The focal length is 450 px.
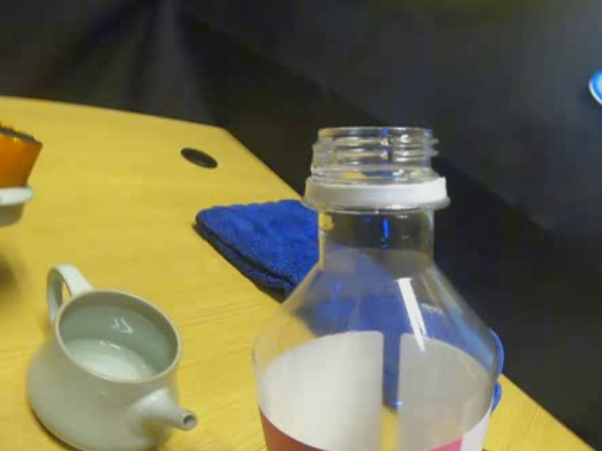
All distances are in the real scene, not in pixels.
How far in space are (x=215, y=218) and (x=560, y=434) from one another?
0.489 m

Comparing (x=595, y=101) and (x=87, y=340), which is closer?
(x=87, y=340)

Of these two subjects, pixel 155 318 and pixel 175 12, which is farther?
pixel 175 12

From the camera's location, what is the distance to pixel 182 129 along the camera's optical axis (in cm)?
81.1

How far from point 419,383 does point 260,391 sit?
0.038m

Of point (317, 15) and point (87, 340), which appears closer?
point (87, 340)

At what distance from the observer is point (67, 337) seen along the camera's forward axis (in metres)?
0.181

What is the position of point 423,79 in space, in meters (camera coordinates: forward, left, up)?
(0.582, -0.167, 0.244)

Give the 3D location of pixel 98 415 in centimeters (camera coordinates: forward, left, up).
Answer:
(15.6, 9.1, -8.7)

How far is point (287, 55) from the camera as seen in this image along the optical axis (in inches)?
26.66

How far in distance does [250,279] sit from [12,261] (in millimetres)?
224

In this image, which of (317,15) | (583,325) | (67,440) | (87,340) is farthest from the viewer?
(317,15)

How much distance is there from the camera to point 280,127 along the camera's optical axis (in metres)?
0.701

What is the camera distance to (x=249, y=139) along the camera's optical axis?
0.725 m

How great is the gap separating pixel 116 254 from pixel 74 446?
0.716ft

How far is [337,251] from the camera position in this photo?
3.64 inches

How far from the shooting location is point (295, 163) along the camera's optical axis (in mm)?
698

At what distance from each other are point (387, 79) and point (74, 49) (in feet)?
2.287

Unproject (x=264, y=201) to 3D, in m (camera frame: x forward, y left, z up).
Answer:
(0.619, 0.053, 0.039)

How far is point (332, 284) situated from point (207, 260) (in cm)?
33.6

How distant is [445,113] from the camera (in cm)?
56.1

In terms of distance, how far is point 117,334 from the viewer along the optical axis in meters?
0.208

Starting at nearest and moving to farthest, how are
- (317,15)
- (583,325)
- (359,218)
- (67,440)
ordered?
(359,218) → (67,440) → (583,325) → (317,15)
